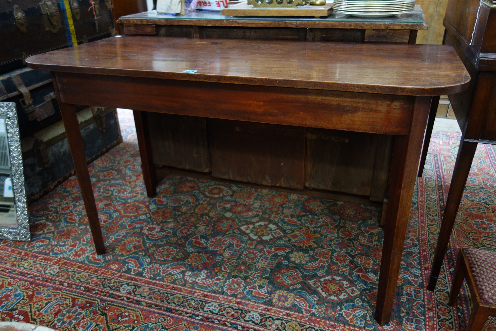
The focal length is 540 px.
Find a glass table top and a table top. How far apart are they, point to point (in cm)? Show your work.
Glass table top: pixel (333, 17), depth ≈ 182.3 cm
Table top: pixel (270, 62), depth ≈ 150.3 cm
Offset across the image ≈ 31.1 cm
Depth offset = 182.3 - 150.3 = 32.0 cm
Total distance = √(offset across the image² + depth offset²) = √(31.1² + 32.0²) = 44.6 cm
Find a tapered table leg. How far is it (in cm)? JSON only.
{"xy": [399, 205], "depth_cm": 142.2}
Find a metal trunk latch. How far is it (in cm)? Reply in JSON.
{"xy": [24, 93], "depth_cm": 209.6}
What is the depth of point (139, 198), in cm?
225.9
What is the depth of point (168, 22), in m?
1.955
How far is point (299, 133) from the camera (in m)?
2.015
